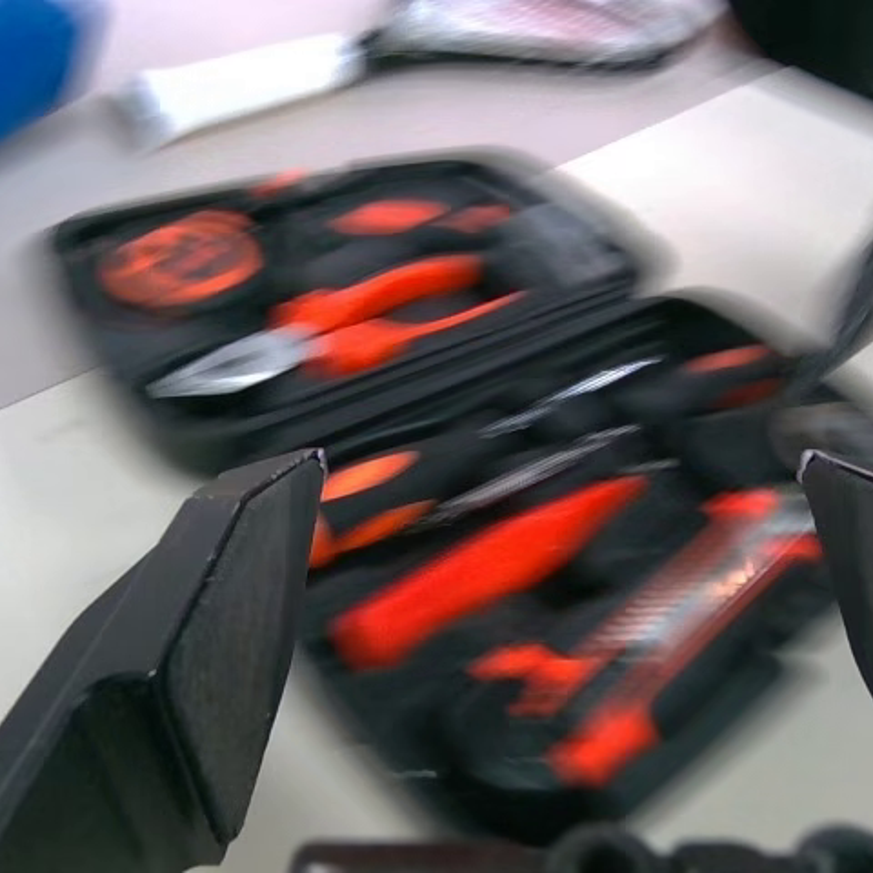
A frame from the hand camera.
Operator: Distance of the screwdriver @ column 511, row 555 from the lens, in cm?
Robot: About 20.2 cm from the camera.
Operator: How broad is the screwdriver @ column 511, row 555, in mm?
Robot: 19 mm wide.
